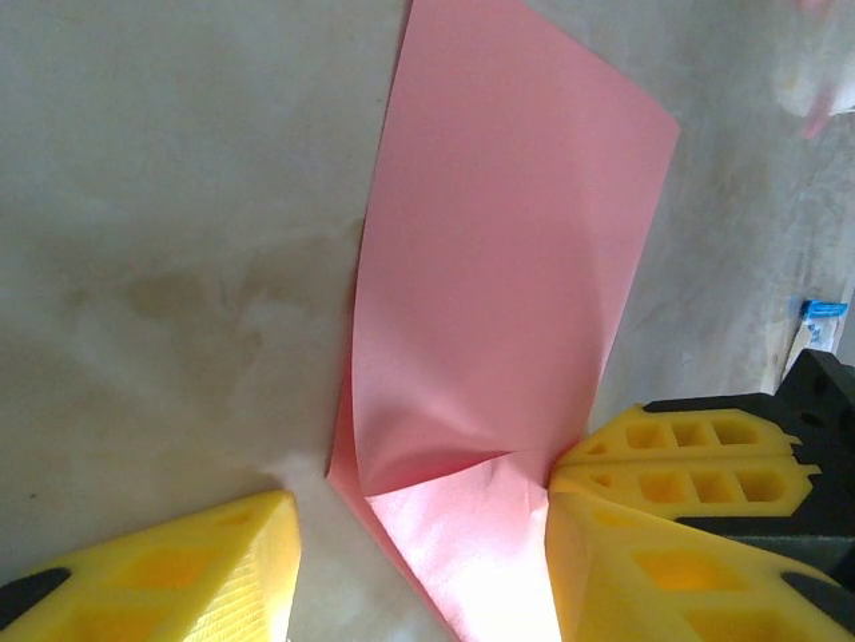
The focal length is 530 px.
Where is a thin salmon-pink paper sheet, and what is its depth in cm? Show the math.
Location: (524, 159)
Edges: (422, 594), (554, 28)
Apparent size = √((554 − 422)² + (594 − 28)²) = 581 px
True size ≈ 13.5 cm
Depth = focal length × true size / apparent size = 530 × 13.5 / 581 = 12.3 cm
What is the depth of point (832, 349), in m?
0.517
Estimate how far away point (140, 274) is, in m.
0.068
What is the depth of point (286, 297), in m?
0.084
